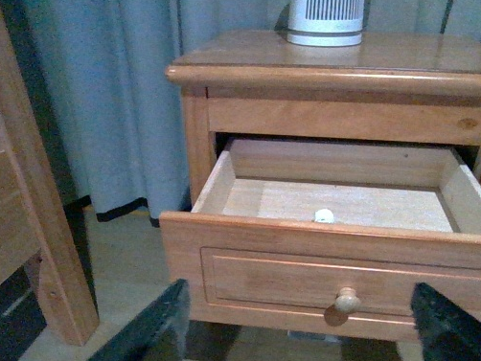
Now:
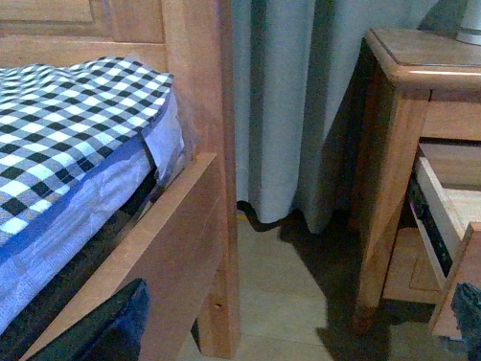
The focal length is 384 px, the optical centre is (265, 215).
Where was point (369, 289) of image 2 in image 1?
hidden
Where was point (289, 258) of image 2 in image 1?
hidden
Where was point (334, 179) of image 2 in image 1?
hidden
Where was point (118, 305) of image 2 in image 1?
on the gripper
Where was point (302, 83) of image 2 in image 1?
hidden
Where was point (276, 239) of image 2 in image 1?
hidden
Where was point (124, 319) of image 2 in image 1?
on the gripper
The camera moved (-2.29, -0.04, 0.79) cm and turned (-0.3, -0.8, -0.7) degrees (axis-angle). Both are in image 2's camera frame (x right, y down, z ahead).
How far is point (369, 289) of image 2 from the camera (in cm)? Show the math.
In image 1: hidden, so can't triangulate
Estimated depth ≈ 64.4 cm
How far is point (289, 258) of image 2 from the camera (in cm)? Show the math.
In image 1: hidden, so can't triangulate
Estimated depth ≈ 93.8 cm
